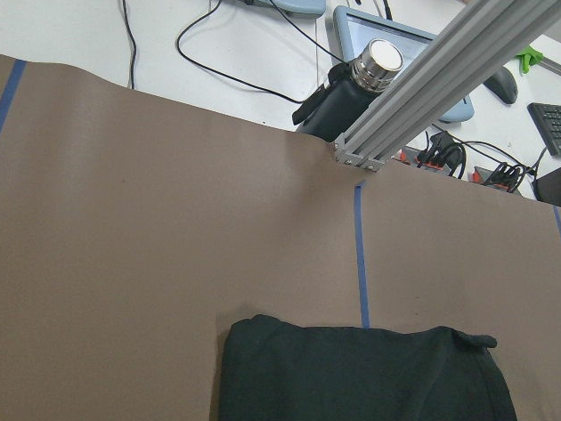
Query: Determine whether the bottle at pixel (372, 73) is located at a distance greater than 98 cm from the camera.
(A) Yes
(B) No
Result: B
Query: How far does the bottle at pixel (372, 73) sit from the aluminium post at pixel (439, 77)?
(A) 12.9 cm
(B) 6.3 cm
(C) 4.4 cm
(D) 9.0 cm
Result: D
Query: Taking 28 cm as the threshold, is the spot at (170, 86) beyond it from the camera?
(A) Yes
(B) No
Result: A
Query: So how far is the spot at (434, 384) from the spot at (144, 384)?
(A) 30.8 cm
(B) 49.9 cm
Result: A
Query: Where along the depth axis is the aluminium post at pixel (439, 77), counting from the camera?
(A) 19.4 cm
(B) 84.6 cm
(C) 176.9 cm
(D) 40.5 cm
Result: D
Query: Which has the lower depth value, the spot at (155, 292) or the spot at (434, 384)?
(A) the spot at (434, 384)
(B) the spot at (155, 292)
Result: B
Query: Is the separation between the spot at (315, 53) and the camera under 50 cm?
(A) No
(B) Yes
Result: A
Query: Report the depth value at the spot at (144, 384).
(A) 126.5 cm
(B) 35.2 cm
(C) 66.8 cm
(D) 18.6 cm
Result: B
